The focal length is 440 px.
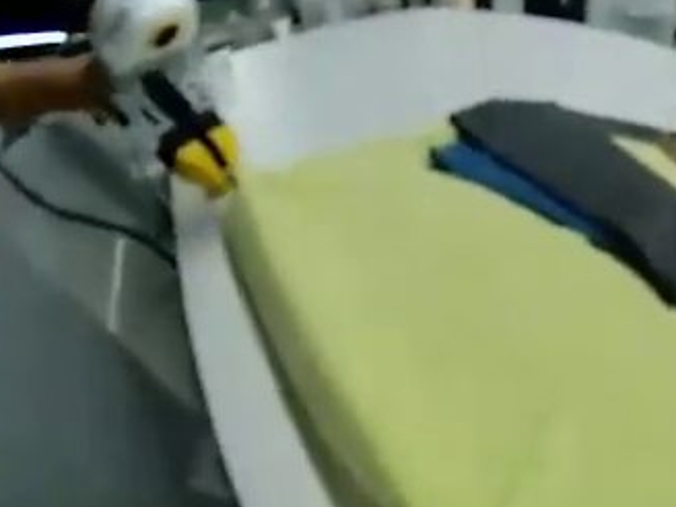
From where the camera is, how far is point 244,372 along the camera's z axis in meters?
0.20

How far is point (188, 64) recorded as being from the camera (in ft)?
1.12

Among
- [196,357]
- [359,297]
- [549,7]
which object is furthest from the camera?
[549,7]

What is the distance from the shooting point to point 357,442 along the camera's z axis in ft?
0.46

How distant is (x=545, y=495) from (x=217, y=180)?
29.6cm

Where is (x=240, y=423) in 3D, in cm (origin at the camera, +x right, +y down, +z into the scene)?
(-4.6, 7.1, 17.9)

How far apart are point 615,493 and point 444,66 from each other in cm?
66.3

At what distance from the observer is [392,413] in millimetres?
141

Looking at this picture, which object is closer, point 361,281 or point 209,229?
point 361,281

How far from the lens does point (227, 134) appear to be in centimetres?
33.2

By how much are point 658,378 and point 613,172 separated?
0.17 metres

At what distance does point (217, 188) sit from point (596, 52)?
0.79 meters

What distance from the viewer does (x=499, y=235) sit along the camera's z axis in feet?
0.72

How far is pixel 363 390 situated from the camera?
15.2 centimetres

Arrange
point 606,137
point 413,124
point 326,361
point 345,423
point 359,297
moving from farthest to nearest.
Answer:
point 413,124 > point 606,137 > point 359,297 > point 326,361 > point 345,423

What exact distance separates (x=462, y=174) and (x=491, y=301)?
0.13 m

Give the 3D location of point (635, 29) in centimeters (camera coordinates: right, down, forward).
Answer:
(172.3, -163.0, 209.5)

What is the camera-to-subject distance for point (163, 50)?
303 millimetres

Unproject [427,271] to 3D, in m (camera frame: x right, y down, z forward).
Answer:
(0.043, 0.008, 0.205)

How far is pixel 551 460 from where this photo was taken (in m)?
0.11

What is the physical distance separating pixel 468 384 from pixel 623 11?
3046 millimetres

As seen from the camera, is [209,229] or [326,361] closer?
[326,361]

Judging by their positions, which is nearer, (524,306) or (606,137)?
(524,306)
